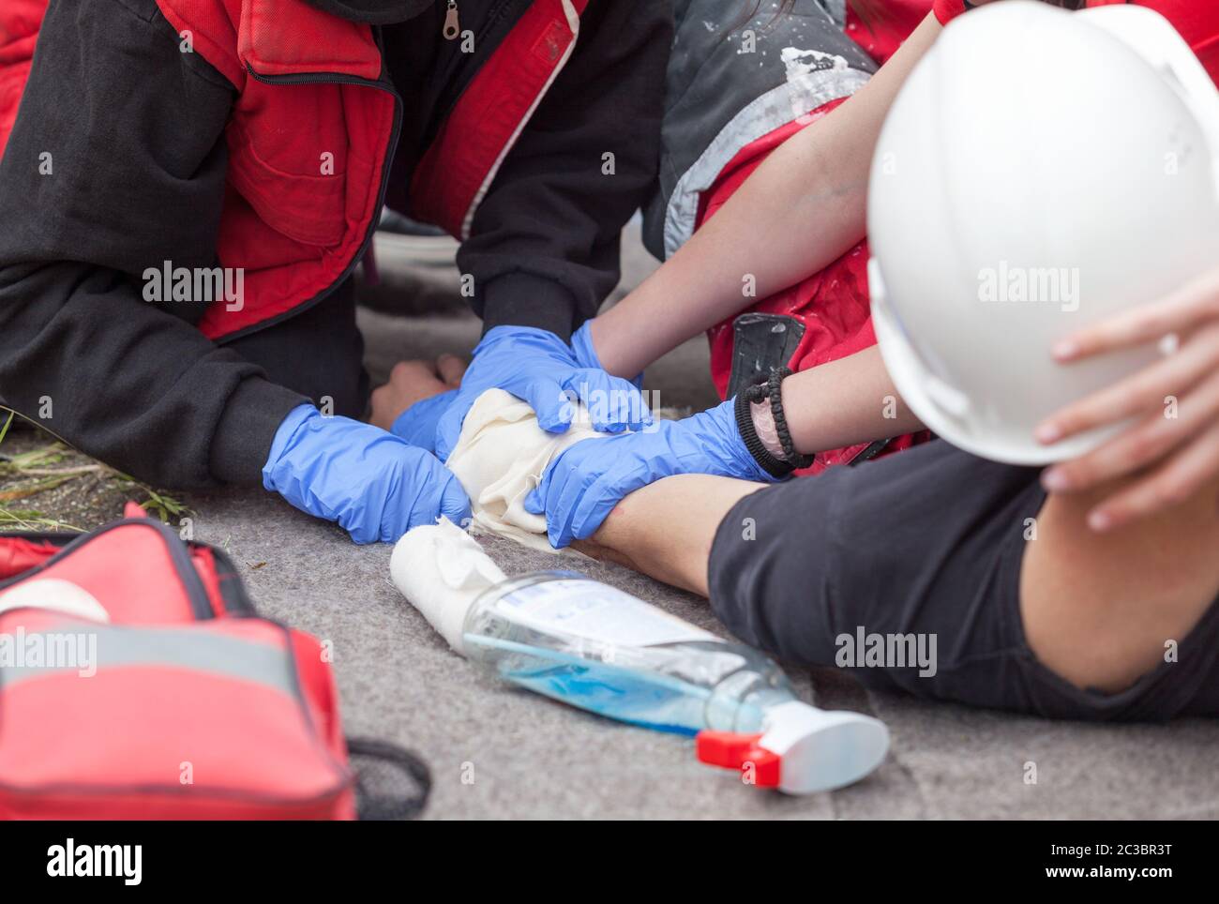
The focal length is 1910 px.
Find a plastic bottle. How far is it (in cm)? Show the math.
Position in the image: (667, 681)
Edge pixels: (476, 601), (876, 765)
Apparent size = sqrt((876 - 476)^2 + (765 - 601)^2) = 432 px
True size: about 24.1 cm
Depth = focal length * true size / apparent size = 1910 * 24.1 / 432 = 106.6 cm
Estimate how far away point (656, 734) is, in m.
1.06
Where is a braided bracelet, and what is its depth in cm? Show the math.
Position in the image: (780, 428)
Edge pixels: (757, 384), (781, 477)
Apparent size = sqrt((781 - 757)^2 + (477 - 384)^2) = 96 px
True size: about 6.6 cm
Depth = focal length * true size / apparent size = 1910 * 6.6 / 96 = 131.3 cm
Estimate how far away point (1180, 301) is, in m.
0.91
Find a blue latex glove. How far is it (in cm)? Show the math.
Position in the image: (637, 468)
Edge pixels: (527, 509), (739, 431)
Apparent size = sqrt((739 - 527)^2 + (509 - 431)^2) = 226 px
True size: about 15.1 cm
Depth = focal length * true size / apparent size = 1910 * 15.1 / 226 = 127.6 cm
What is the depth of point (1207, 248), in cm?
93.4
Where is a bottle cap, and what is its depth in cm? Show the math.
Position in the image: (800, 749)
Edge pixels: (695, 752), (888, 745)
Apparent size = sqrt((888 - 695)^2 + (752 - 745)^2) = 193 px
True size: about 10.0 cm
Depth = focal length * true size / apparent size = 1910 * 10.0 / 193 = 99.0 cm
